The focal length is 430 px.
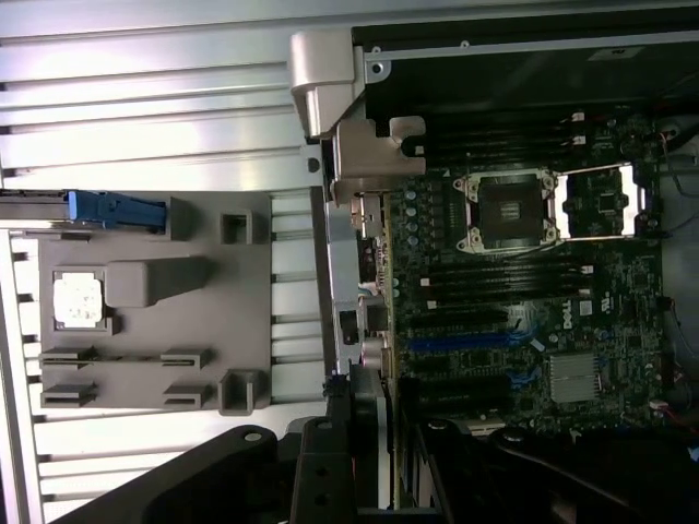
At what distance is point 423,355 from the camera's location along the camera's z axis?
0.40m

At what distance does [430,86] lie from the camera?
30.9 centimetres

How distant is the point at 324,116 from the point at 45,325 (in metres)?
0.35

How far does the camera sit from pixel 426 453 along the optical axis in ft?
0.31

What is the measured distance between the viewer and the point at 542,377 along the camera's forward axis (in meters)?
0.40

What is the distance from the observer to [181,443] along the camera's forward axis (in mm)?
422

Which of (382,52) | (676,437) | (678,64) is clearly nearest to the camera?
(382,52)

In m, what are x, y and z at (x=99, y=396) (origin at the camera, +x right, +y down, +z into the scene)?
(-0.240, 0.125, 0.411)

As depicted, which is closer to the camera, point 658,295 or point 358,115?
point 358,115

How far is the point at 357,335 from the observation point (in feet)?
0.81

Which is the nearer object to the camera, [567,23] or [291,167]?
[567,23]

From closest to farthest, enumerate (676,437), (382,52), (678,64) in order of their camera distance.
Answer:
(382,52), (678,64), (676,437)

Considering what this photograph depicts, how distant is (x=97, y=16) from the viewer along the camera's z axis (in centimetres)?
39.8

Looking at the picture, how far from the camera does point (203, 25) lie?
0.40m

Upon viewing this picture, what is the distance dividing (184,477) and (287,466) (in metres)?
0.02

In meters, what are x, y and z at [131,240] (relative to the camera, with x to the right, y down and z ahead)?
(-0.205, -0.025, 0.404)

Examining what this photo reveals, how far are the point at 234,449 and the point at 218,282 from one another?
1.075 ft

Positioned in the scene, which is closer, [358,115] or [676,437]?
[358,115]

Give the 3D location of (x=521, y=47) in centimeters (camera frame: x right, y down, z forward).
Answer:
(9.9, -12.5, 24.2)

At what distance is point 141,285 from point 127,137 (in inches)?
8.27

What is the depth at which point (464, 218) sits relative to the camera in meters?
0.39

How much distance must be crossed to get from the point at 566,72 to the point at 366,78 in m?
0.16

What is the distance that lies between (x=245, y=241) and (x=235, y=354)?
10.8cm
